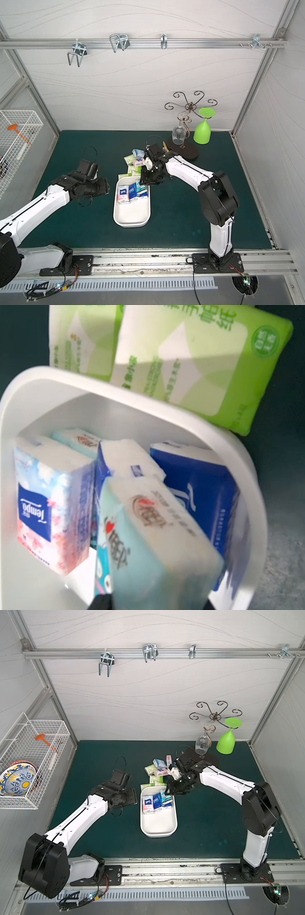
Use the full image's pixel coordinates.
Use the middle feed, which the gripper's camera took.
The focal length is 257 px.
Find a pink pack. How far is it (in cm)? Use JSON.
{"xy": [51, 505], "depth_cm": 15.6}
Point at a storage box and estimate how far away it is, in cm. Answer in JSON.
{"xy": [3, 465], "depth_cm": 16.7}
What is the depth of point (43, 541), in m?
0.169
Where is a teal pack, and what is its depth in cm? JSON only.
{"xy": [150, 545], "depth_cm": 7.5}
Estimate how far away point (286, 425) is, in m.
0.143
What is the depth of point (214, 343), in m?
0.114
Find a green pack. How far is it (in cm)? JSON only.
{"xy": [198, 350], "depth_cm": 11.5}
